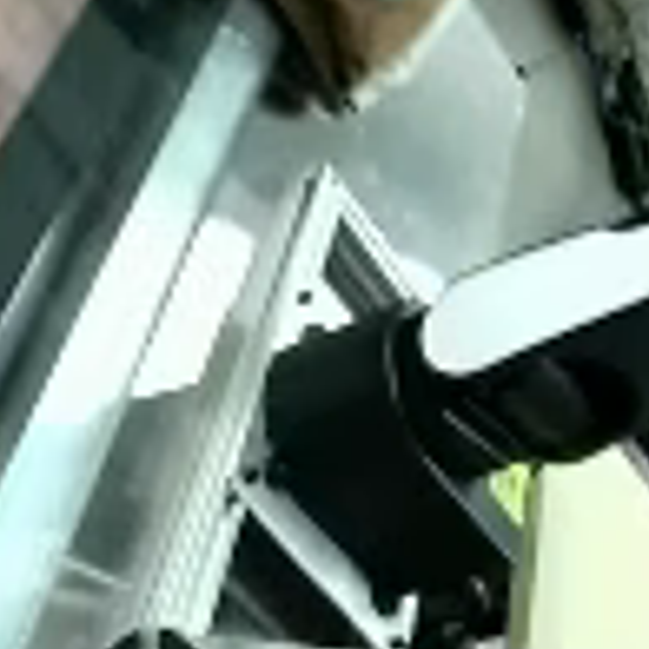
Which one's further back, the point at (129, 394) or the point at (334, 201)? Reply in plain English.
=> It would be the point at (334, 201).
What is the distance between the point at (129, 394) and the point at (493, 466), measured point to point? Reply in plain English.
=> Just about 167 millimetres.
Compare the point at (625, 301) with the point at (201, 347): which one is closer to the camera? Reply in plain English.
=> That would be the point at (625, 301).
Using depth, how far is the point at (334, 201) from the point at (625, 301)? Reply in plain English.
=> approx 272 millimetres
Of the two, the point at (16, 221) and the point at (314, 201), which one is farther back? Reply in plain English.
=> The point at (314, 201).
